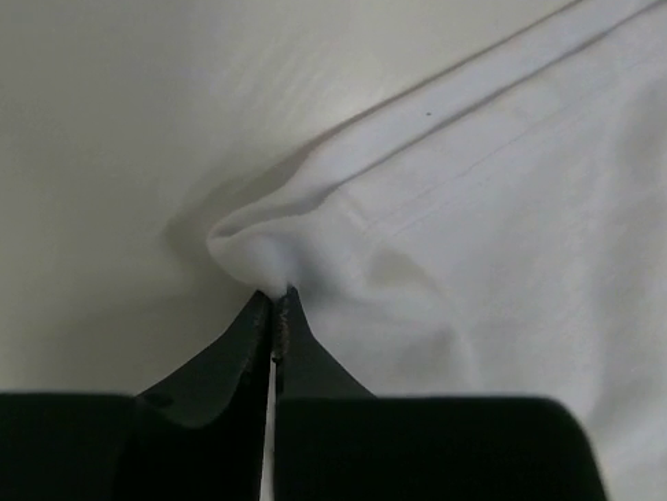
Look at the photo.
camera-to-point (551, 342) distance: 18.9 centimetres.
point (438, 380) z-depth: 17.2 centimetres.
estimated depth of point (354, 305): 15.4 centimetres.
